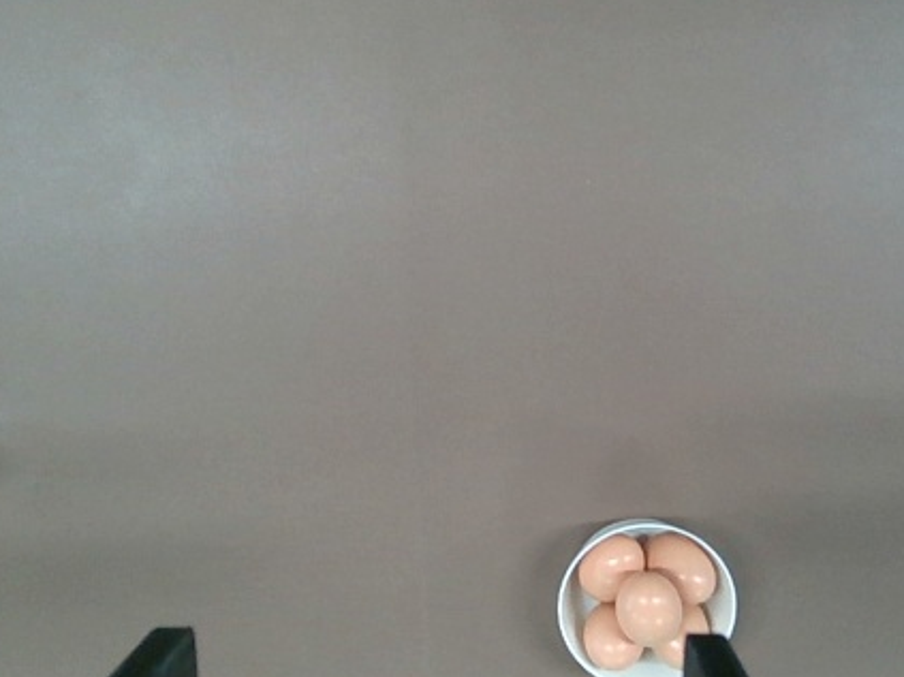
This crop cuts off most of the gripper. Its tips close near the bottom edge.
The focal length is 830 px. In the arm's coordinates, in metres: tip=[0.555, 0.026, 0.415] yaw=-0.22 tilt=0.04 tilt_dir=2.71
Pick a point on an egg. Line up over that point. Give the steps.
Egg: pixel (648, 605)
Where the gripper would land: (506, 371)
Error right in the picture ≈ 0.088 m
Error up in the picture ≈ -0.138 m
Picture right, in the arm's axes = (cos(yaw), sin(yaw)) = (cos(-0.22), sin(-0.22)) = (0.976, -0.218)
Picture up, in the arm's axes = (-sin(yaw), cos(yaw)) = (0.218, 0.976)
Move = error right × picture right + error up × picture up = 0.088 × (0.976, -0.218) + (-0.138) × (0.218, 0.976) = (0.056, -0.154) m
New position = tip + move = (0.555, 0.026) + (0.056, -0.154) = (0.611, -0.128) m
Length of the move = √(0.056² + (-0.154)²) = 0.164 m
Lined up before the move (within 0.02 m)? 0.164 ≥ 0.02, so no
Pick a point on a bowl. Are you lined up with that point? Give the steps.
Bowl: pixel (567, 613)
Where the gripper would land: (506, 371)
Error right in the picture ≈ 0.039 m
Error up in the picture ≈ -0.162 m
Picture right, in the arm's axes = (cos(yaw), sin(yaw)) = (cos(-0.22), sin(-0.22)) = (0.976, -0.218)
Picture up, in the arm's axes = (-sin(yaw), cos(yaw)) = (0.218, 0.976)
Move = error right × picture right + error up × picture up = 0.039 × (0.976, -0.218) + (-0.162) × (0.218, 0.976) = (0.003, -0.167) m
New position = tip + move = (0.555, 0.026) + (0.003, -0.167) = (0.558, -0.141) m
Length of the move = √(0.003² + (-0.167)²) = 0.167 m
Lined up (within 0.02 m)? 0.167 ≥ 0.02, so no
